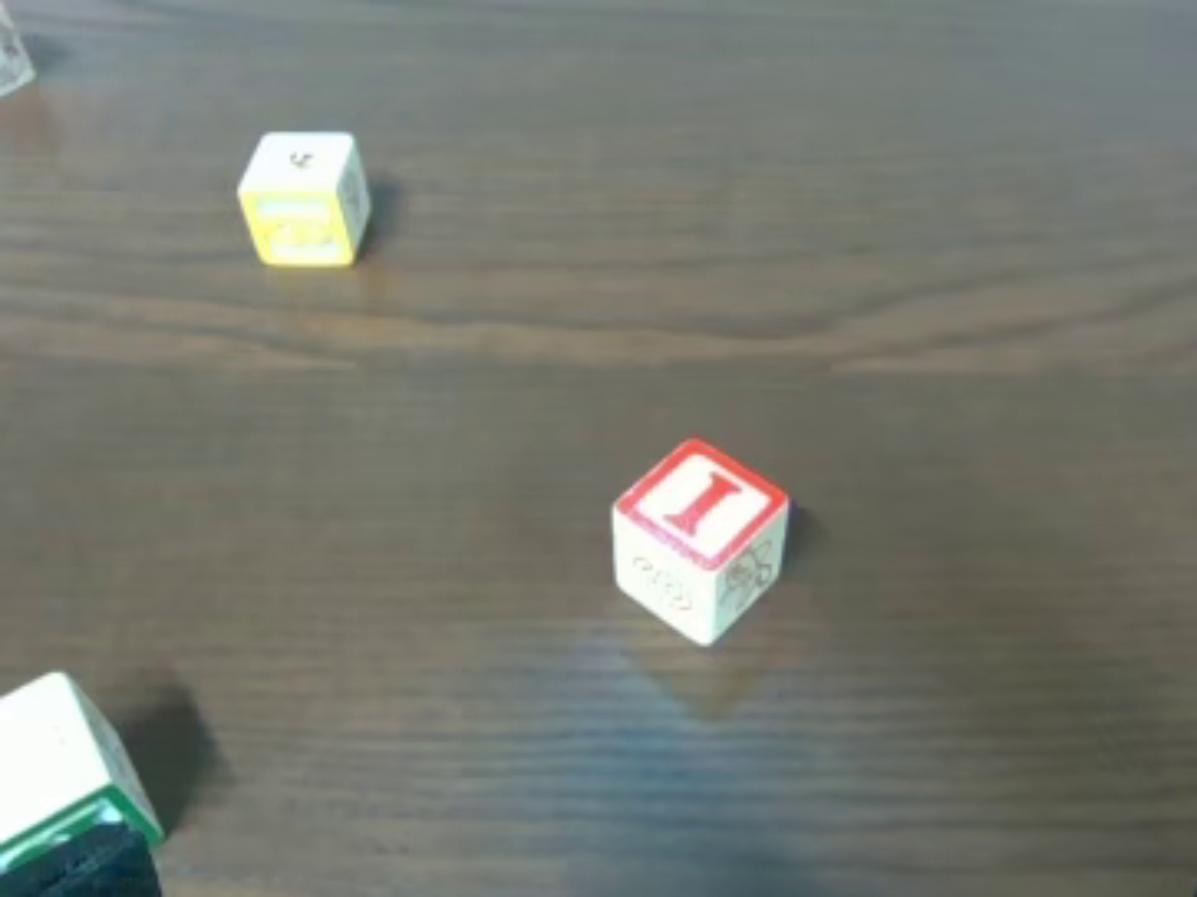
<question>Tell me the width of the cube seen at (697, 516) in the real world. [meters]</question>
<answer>0.041 m</answer>
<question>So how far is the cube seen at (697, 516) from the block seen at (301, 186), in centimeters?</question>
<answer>17.6 cm</answer>
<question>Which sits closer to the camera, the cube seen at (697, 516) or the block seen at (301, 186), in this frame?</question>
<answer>The cube</answer>
